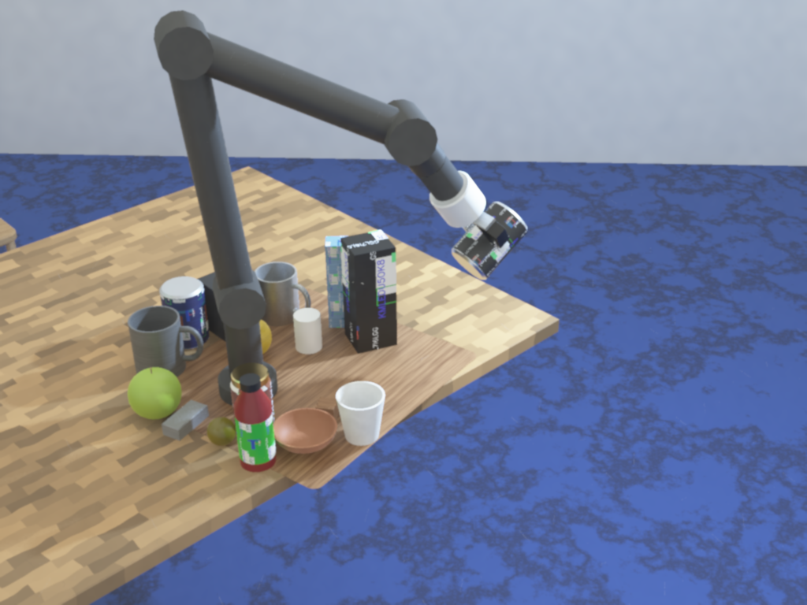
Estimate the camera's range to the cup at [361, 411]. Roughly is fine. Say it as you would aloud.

One hundred sixty centimetres.

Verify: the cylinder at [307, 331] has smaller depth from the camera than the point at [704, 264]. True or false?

True.

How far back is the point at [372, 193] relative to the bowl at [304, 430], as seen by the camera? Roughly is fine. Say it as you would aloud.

Two hundred eighty-eight centimetres.

